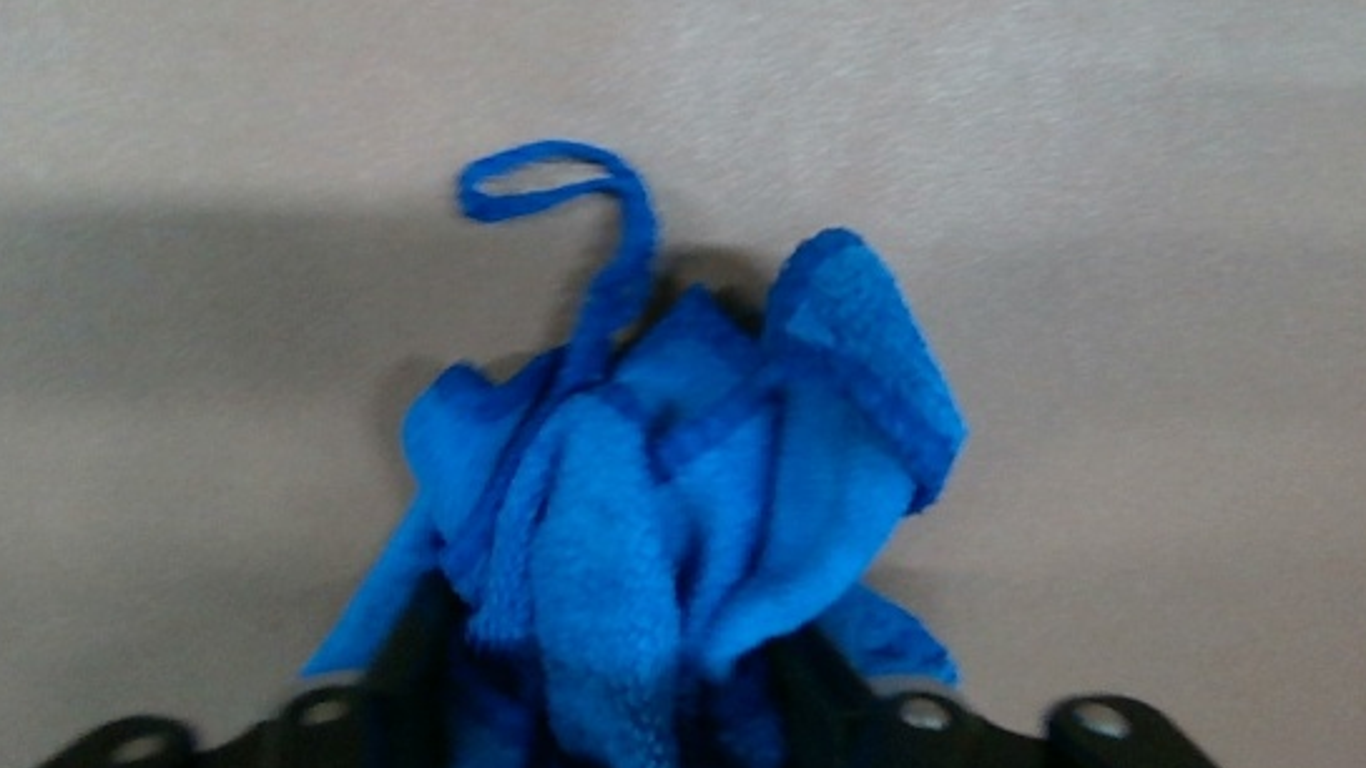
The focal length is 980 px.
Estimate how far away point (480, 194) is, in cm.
14.5
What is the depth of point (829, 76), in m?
0.149
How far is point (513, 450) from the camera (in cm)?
12.8
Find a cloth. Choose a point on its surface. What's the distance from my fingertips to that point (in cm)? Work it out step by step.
Where the fingertips would meet: at (612, 616), depth ≈ 16.4 cm
Cloth: at (639, 510), depth ≈ 12.1 cm
Ahead = object depth − fingertip depth = 12.1 − 16.4 = -4.3 cm
Right of the fingertips ≈ 0.6 cm
Down from the fingertips ≈ -2.9 cm
Straight-line distance = √(ahead² + right² + down²) = √((-4.3)² + 0.6² + (-2.9)²) = 5.2 cm
